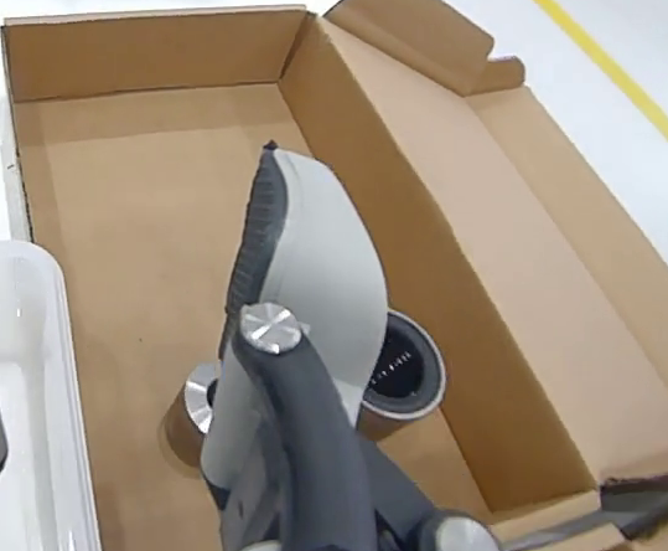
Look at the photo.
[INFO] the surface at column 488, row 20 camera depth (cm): 188.7
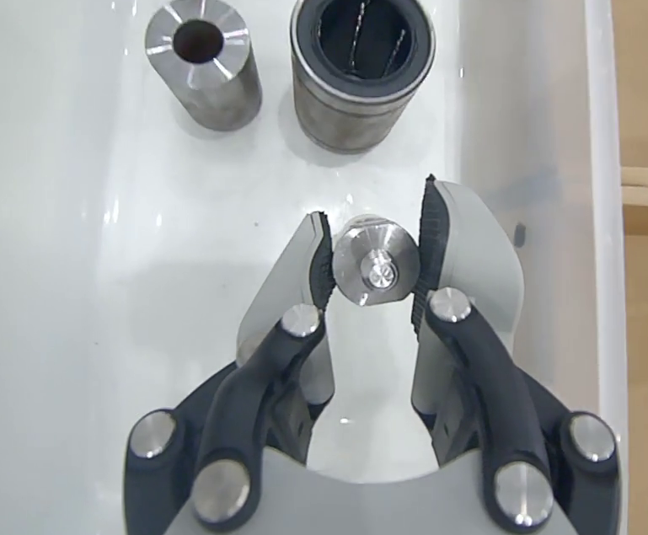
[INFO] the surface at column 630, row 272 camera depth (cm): 20.7
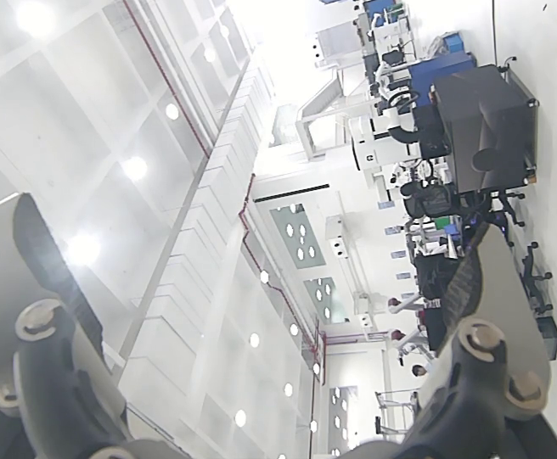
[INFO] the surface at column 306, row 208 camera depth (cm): 724.9
